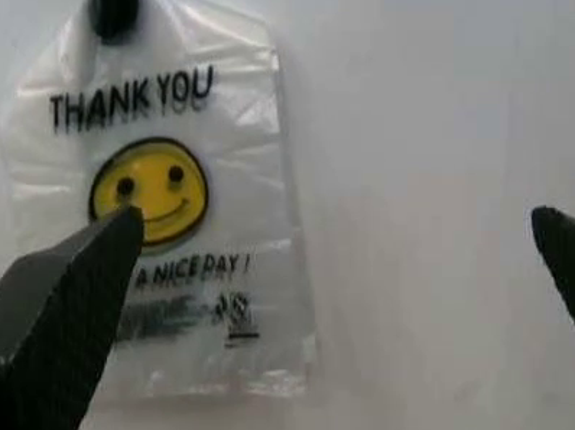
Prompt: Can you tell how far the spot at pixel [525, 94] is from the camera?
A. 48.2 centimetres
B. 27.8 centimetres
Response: A. 48.2 centimetres

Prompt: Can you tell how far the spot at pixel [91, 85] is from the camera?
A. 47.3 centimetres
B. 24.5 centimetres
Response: A. 47.3 centimetres

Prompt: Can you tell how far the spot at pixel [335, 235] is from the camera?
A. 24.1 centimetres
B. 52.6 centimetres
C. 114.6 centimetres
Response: B. 52.6 centimetres

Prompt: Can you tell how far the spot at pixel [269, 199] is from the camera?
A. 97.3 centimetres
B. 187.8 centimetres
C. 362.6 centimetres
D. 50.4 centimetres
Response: D. 50.4 centimetres

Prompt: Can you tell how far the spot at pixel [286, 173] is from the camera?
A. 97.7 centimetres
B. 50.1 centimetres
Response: B. 50.1 centimetres

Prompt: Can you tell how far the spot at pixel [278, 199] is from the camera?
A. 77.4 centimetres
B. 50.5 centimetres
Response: B. 50.5 centimetres

